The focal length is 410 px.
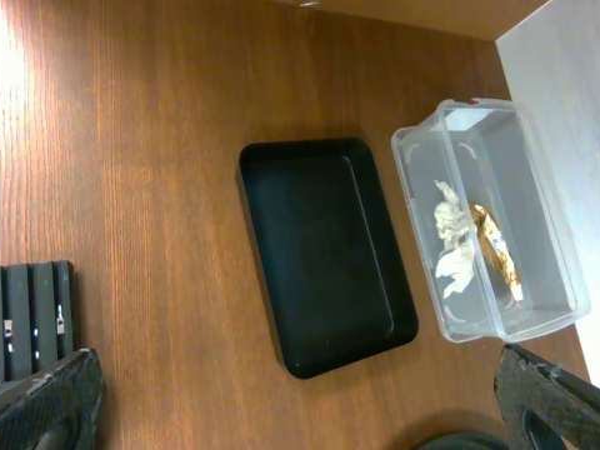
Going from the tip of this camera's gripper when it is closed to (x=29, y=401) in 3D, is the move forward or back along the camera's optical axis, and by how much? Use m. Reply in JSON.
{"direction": "back", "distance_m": 0.025}

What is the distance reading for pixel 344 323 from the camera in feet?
1.65

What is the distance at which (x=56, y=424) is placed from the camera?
0.257 ft

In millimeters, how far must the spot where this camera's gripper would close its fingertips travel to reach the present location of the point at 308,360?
397

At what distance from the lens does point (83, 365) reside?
87 mm

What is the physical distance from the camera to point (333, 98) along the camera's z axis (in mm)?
583

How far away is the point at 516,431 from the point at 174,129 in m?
0.46

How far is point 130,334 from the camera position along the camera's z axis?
40.6cm

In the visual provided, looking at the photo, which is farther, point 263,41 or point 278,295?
point 263,41

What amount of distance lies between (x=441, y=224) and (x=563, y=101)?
12.97 inches

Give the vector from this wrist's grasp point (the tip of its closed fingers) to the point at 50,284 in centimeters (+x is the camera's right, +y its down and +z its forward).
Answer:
(-23.0, 2.1, 27.9)

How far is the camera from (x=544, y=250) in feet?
1.98

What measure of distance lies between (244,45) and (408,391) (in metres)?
0.50

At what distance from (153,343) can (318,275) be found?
20.3cm

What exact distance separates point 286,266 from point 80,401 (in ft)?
1.33

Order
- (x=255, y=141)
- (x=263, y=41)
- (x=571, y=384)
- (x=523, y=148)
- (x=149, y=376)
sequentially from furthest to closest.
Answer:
(x=523, y=148) > (x=263, y=41) > (x=255, y=141) > (x=149, y=376) > (x=571, y=384)

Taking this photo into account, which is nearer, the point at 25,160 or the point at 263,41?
the point at 25,160

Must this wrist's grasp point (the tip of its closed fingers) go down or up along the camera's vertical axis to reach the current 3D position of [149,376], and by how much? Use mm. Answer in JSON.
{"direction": "down", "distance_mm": 117}

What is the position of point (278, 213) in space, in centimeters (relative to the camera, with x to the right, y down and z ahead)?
(-2.7, -1.5, 50.3)

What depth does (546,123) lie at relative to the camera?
707 millimetres

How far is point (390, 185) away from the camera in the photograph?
586 mm

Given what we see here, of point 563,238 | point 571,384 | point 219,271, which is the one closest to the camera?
point 571,384

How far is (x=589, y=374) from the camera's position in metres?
0.67

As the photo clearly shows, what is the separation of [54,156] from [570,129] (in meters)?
0.76

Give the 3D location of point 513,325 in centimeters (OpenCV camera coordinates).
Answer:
(28.4, 13.4, 53.5)

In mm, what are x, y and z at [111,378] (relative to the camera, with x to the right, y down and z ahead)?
(-182, 148, 390)

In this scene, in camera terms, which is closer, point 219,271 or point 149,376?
point 149,376
